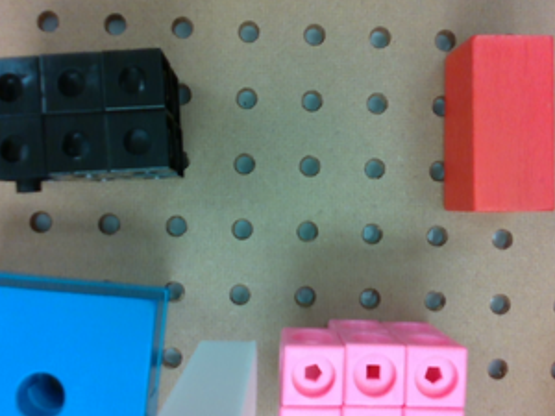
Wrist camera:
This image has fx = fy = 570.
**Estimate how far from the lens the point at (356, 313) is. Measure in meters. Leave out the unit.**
0.220

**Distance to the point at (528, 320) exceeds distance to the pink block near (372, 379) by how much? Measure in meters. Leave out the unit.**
0.039

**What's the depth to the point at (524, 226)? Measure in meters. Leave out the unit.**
0.222

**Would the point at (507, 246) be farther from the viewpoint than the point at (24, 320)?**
Yes.

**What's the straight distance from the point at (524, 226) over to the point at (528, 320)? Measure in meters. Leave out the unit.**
0.037

